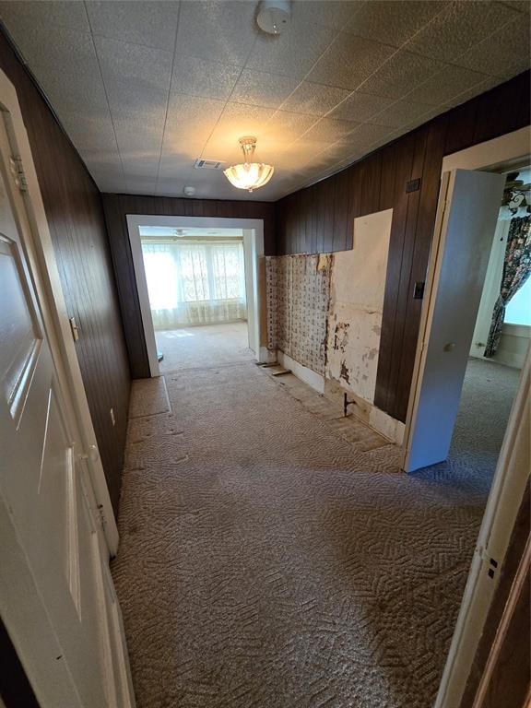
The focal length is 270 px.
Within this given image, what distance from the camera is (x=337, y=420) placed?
2686 mm

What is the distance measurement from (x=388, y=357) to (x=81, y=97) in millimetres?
2558

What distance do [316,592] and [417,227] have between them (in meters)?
2.28

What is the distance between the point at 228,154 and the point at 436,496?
2.90 m

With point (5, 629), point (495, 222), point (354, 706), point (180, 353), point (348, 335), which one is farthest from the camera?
point (180, 353)

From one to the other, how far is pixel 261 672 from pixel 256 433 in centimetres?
153

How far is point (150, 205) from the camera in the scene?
3.34 metres

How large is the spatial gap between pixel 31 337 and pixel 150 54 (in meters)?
1.26

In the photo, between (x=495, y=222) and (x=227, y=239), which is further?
(x=227, y=239)

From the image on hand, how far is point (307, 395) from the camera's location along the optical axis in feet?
10.6

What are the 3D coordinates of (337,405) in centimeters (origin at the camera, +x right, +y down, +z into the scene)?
(78, 55, 296)

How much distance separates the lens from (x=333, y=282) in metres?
2.85

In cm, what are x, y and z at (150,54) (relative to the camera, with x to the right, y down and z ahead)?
(-47, -124, 113)

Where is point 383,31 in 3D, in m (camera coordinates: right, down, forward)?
(0.45, -1.24, 1.05)

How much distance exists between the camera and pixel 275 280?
157 inches

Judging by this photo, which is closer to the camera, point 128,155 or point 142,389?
point 128,155

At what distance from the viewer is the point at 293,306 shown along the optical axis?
3.67 m

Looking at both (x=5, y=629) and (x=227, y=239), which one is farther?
(x=227, y=239)

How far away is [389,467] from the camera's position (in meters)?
2.05

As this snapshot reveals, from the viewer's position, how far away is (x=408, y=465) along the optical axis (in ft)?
6.47

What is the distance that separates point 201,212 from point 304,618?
12.8 ft

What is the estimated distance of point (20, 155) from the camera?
0.94 meters

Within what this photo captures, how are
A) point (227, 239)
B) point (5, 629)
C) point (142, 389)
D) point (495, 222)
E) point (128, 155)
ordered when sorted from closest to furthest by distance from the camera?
point (5, 629) → point (495, 222) → point (128, 155) → point (142, 389) → point (227, 239)
